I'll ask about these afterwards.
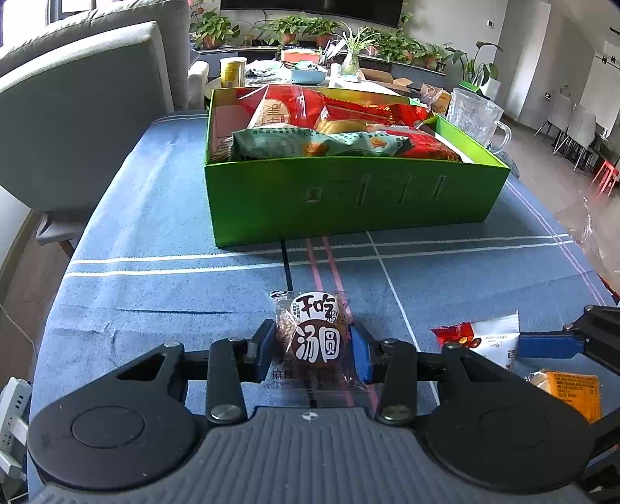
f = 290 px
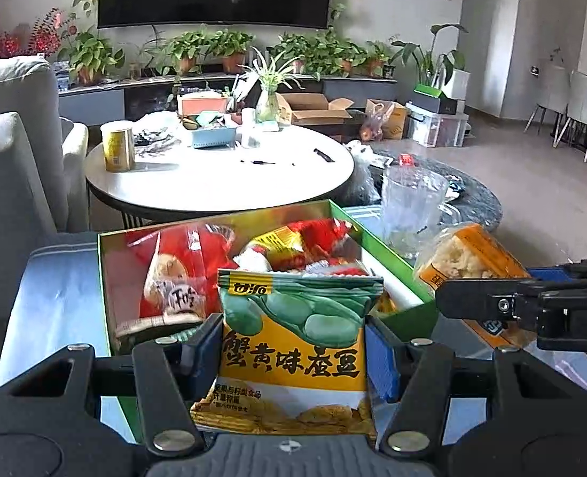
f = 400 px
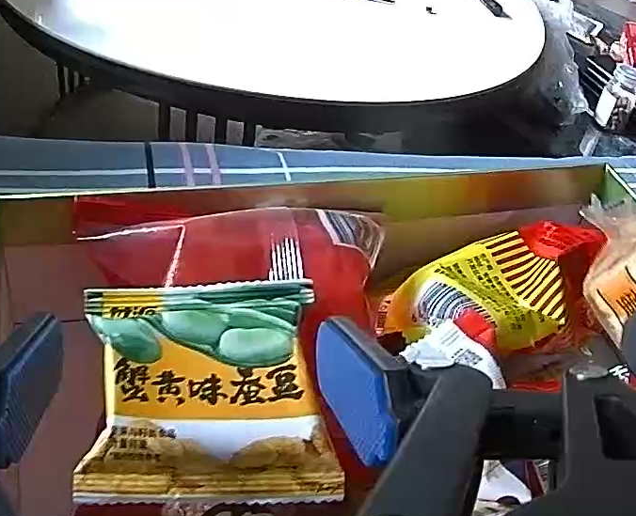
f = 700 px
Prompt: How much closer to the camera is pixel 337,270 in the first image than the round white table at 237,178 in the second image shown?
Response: 28.7 in

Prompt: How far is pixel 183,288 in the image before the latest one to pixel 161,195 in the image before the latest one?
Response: Around 21.8 in

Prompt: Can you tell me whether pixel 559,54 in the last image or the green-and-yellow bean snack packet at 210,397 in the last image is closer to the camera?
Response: The green-and-yellow bean snack packet at 210,397 in the last image

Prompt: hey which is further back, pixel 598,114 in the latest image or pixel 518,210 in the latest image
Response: Pixel 598,114 in the latest image

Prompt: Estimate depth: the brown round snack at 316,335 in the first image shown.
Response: Around 5.4 in

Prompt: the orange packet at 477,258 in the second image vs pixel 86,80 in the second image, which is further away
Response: Pixel 86,80 in the second image

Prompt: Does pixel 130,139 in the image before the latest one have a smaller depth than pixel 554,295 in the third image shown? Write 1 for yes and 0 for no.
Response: 0

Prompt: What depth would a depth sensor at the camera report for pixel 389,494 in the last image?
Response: Around 2.9 in

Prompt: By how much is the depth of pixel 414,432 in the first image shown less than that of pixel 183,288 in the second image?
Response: 11.2 in

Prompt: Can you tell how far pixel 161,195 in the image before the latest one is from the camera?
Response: Around 33.0 in

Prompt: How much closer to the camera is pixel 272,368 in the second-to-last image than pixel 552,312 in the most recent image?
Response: 4.7 in

